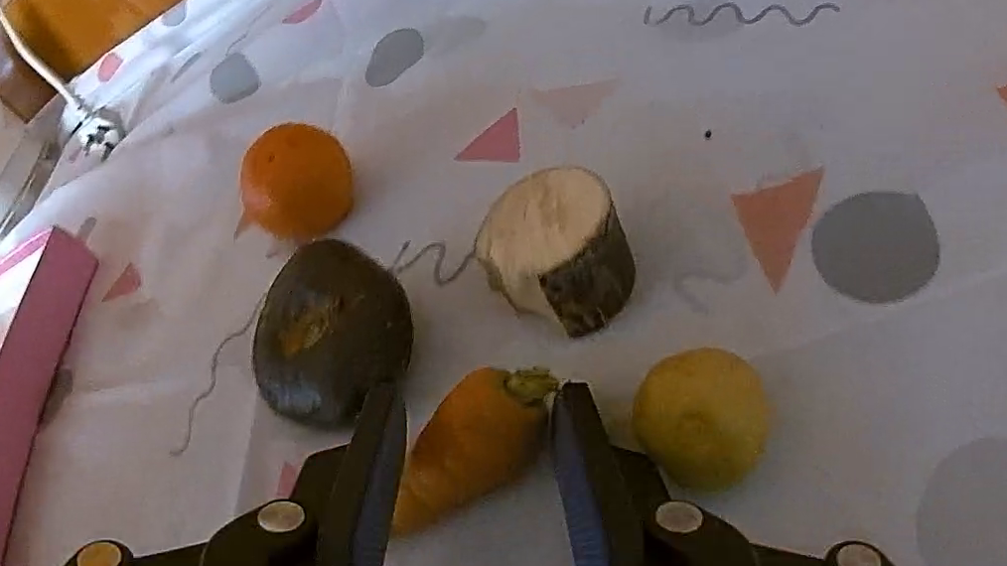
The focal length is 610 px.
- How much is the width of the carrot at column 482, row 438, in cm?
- 2.1 cm wide.
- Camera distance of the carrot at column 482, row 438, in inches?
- It's about 4.5 in away.
